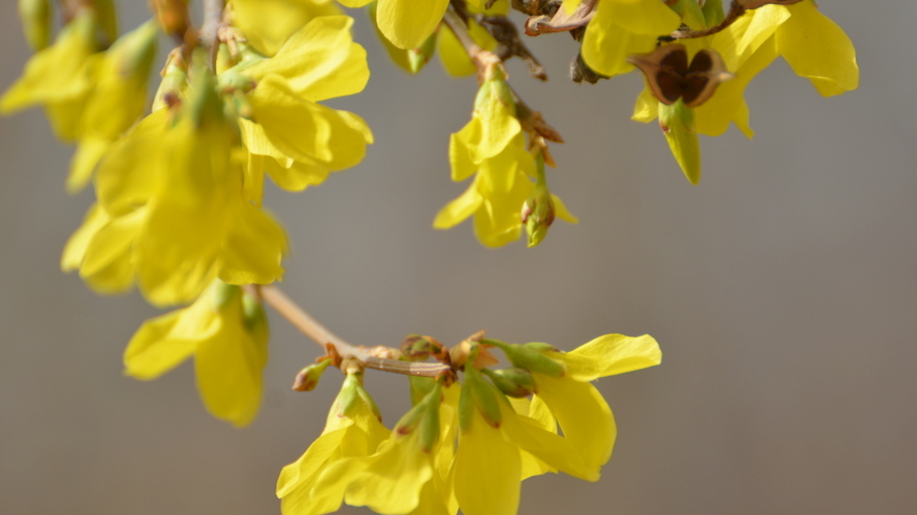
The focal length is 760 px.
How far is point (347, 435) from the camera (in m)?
0.125
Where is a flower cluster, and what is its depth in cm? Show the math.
Pixel: (466, 436)
Opposite edges: (278, 494), (661, 360)
Apparent span = √((661 − 278)² + (494 − 360)²) = 406 px
Actual span ≈ 6.3 cm
Depth = focal length × actual span / apparent span = 760 × 6.3 / 406 = 11.8 cm
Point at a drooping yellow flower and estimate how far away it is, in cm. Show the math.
Pixel: (178, 208)
Opposite edges: (178, 301), (199, 82)
Apparent span = √((199 − 178)² + (301 − 82)²) = 220 px
Actual span ≈ 2.4 cm
Depth = focal length × actual span / apparent span = 760 × 2.4 / 220 = 8.3 cm
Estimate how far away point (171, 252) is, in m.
0.083
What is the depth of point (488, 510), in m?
0.115
